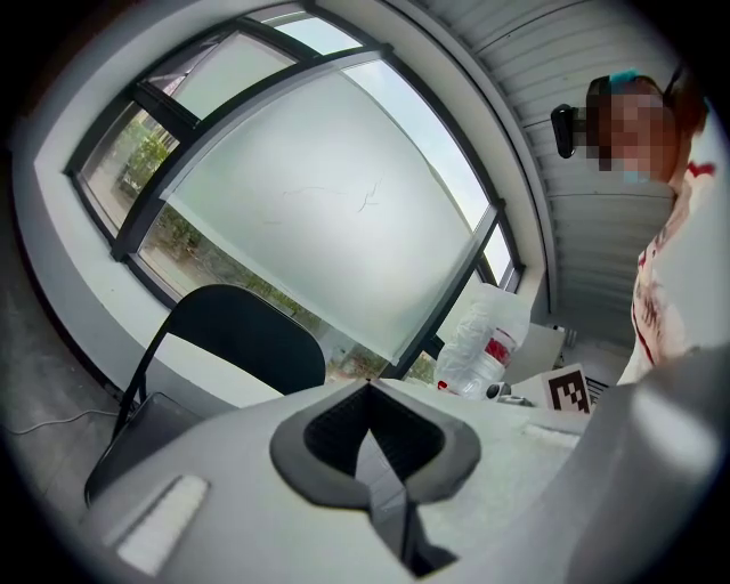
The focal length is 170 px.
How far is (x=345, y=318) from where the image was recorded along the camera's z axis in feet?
3.074

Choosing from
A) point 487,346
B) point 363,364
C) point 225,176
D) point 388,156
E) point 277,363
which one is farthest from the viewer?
point 363,364

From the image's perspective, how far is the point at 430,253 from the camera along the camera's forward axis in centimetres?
109.8

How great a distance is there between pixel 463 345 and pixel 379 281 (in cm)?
57.2

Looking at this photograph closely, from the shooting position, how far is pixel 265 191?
66.6cm

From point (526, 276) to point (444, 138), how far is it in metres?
1.684

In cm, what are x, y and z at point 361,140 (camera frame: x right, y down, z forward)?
(-2.9, -84.7, 78.0)

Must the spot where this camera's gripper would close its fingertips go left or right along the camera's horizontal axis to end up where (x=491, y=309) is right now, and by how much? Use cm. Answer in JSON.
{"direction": "right", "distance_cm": 43.2}

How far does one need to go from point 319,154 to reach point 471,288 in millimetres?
1457

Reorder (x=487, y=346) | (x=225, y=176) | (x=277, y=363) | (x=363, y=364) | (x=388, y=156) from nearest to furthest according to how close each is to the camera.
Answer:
(x=277, y=363) < (x=487, y=346) < (x=225, y=176) < (x=388, y=156) < (x=363, y=364)

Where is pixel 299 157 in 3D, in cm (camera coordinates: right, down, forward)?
(-32.7, -66.1, 68.9)

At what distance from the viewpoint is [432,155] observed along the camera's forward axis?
0.981 metres

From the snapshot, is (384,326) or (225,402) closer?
(225,402)

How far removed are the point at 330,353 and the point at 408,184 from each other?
1.160 m

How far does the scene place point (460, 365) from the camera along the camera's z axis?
19.91 inches

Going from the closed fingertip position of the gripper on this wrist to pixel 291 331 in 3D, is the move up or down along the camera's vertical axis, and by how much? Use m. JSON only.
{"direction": "down", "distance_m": 0.053}

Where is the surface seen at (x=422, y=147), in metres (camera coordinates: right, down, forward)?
(0.382, -0.983, 0.936)

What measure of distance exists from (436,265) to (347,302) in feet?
2.197

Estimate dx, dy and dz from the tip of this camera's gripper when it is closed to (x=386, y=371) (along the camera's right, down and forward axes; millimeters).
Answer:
(126, 479, 985)

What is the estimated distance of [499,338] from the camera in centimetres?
49.0

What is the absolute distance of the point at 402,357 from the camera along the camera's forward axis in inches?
42.89

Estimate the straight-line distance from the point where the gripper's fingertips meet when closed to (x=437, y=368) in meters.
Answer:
0.573

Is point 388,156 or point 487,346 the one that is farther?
point 388,156

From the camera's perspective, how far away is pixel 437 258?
1129 millimetres

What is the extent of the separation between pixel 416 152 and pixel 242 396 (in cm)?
159.1

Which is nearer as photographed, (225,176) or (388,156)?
(225,176)

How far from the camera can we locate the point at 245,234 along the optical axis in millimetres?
672
